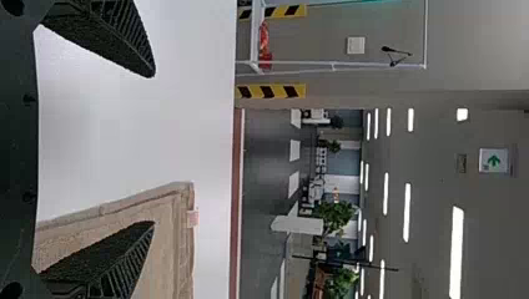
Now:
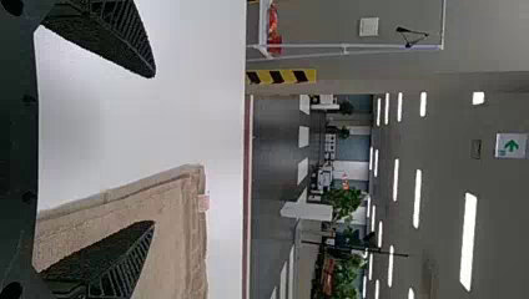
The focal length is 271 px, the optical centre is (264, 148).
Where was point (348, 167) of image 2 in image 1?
[339, 181]
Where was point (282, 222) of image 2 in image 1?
[272, 236]
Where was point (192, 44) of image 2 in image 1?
[183, 64]
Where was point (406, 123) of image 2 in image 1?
[394, 138]
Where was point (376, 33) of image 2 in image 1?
[362, 51]
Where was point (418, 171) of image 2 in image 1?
[407, 185]
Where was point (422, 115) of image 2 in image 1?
[410, 130]
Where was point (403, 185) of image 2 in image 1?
[393, 198]
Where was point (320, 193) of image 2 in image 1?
[311, 207]
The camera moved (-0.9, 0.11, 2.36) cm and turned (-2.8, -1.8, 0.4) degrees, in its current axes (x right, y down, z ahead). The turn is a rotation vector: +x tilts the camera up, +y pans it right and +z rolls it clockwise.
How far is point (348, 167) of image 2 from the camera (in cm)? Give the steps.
In image 1: (339, 181)
Lens distortion: small
Corrected for the turn = (339, 181) rotated by (2.8, 1.8, -0.4) degrees = (348, 167)
Parallax in x = 348 - 348 = 0 px, too small to triangulate
Depth by eye ≈ 1208.7 cm
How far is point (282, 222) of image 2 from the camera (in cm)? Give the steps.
In image 1: (272, 236)
Lens distortion: small
Corrected for the turn = (272, 236) rotated by (2.8, 1.8, -0.4) degrees = (281, 222)
Parallax in x = 281 - 282 = -1 px, too small to triangulate
Depth by eye ≈ 507.5 cm
